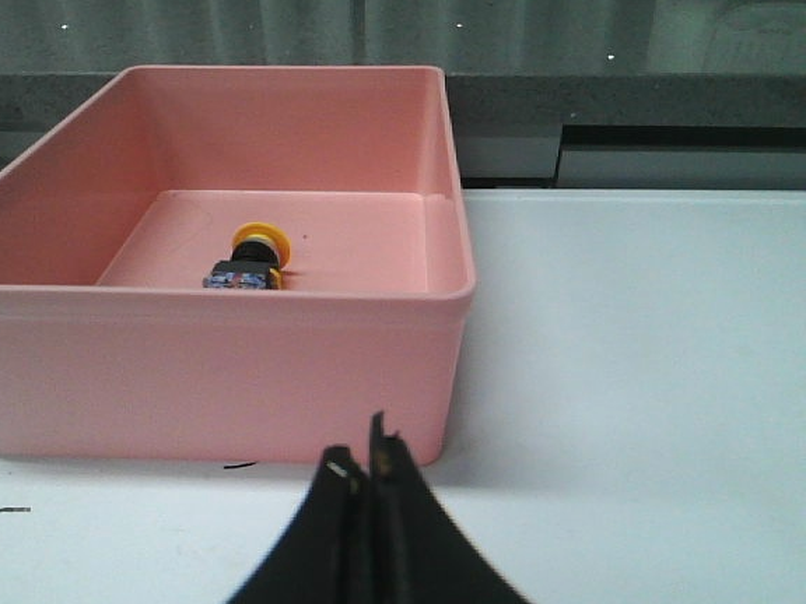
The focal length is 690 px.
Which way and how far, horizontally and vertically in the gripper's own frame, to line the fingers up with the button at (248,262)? 6.9 centimetres left, 4.8 centimetres down
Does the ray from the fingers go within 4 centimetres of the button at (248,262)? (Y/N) N
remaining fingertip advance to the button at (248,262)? 29.9 centimetres
